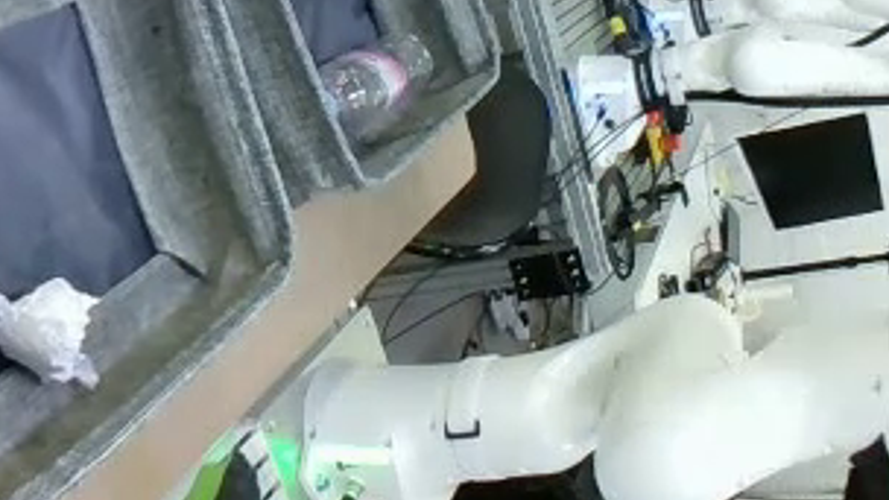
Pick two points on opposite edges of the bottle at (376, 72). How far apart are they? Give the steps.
Physical span: about 5.6 cm
Edges: (364, 48), (397, 113)
Span in the image = sqrt((397 - 364)^2 + (113 - 48)^2) = 73 px
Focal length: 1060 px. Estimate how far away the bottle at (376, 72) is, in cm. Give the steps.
Distance from the camera = focal length * physical span / span in the image = 1060 * 5.6 / 73 = 81.3 cm
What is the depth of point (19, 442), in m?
0.474
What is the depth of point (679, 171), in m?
2.549
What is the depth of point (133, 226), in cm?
58.8
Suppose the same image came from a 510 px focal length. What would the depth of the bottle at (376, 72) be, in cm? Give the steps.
Distance from the camera = focal length * physical span / span in the image = 510 * 5.6 / 73 = 39.1 cm
